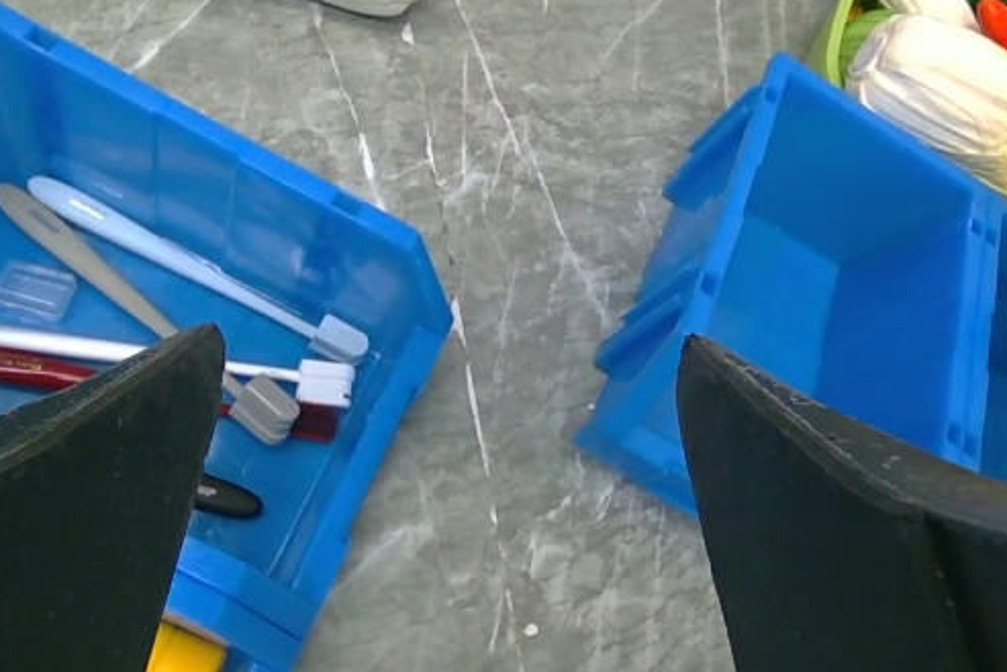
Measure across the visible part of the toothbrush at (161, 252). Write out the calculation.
Physical size: about 18.3 cm
Endpoints: (29, 186), (365, 354)
Size in pixels = sqrt((365 - 29)^2 + (354 - 186)^2) = 376 px
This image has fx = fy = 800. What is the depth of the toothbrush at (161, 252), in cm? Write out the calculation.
Distance = focal length * physical size / size in pixels = 800 * 18.3 / 376 = 38.9 cm
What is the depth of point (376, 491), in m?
0.39
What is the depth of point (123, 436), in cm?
10.9
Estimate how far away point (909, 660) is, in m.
0.07
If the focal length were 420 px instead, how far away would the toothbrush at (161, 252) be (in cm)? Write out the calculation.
Distance = focal length * physical size / size in pixels = 420 * 18.3 / 376 = 20.4 cm
